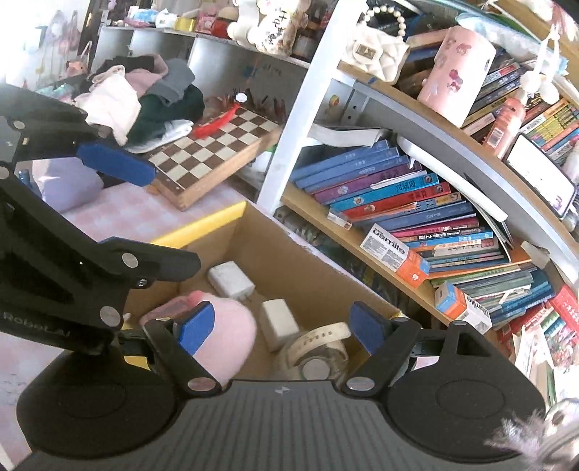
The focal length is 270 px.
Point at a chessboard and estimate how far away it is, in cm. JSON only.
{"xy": [214, 145], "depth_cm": 49.2}
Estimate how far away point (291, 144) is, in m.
0.48
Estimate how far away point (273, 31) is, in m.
0.39
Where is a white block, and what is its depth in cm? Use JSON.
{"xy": [279, 323], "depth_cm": 30.9}
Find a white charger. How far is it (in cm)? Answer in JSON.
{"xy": [231, 280], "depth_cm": 35.0}
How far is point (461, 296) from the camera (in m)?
0.45
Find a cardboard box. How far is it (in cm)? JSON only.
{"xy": [315, 275], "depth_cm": 31.8}
